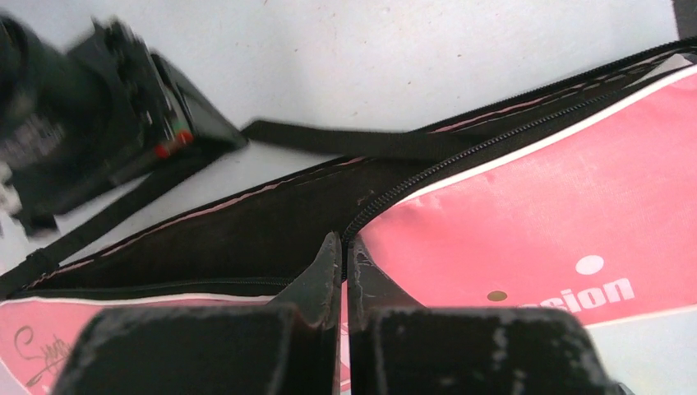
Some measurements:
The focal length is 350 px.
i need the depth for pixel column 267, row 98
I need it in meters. about 0.263 meters
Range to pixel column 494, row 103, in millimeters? about 212 millimeters
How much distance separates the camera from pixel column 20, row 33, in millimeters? about 134 millimeters
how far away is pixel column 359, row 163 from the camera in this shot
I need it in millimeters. about 252 millimeters
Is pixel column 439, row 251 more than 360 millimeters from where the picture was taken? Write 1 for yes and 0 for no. 0
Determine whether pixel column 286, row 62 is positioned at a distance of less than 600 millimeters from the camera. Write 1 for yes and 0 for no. 1
